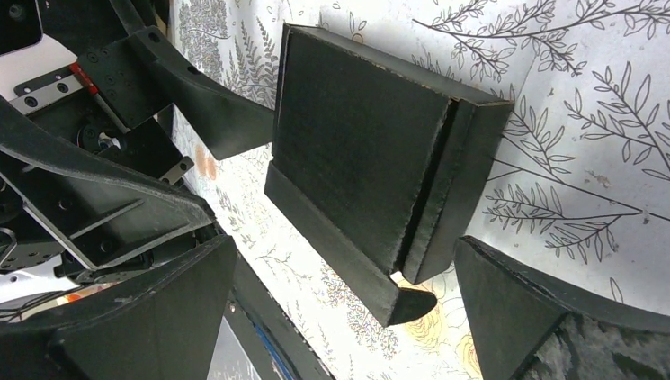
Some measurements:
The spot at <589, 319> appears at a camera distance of 68 mm.
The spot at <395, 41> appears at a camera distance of 184 mm.
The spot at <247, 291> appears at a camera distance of 413 mm.
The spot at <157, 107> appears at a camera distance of 271 mm.
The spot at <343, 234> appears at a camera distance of 188 mm.
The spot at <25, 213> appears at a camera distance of 299 mm.
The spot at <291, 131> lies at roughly 217 mm from the camera.
